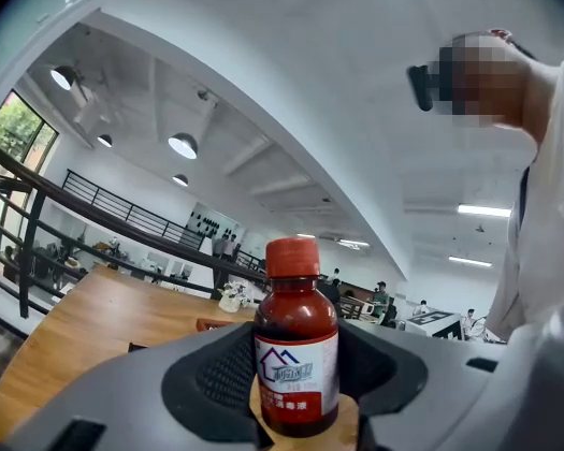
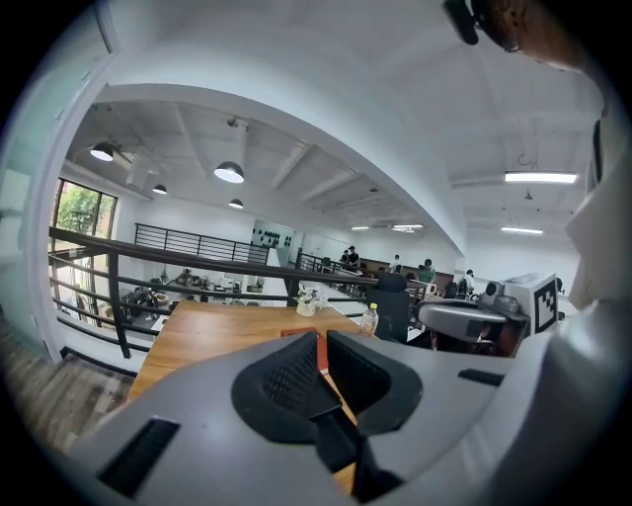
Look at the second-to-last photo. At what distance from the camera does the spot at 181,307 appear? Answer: It's 0.63m away.
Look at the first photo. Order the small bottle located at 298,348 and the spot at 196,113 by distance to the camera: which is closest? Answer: That would be the small bottle located at 298,348.
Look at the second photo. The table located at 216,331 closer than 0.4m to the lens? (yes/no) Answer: no
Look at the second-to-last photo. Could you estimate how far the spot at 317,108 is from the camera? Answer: It's roughly 1.60m from the lens.
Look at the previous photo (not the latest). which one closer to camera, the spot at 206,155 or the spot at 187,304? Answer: It looks like the spot at 187,304 is nearer.
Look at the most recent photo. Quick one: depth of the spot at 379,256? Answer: Looks like 6.43m.
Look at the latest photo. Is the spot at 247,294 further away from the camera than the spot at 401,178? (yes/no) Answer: no
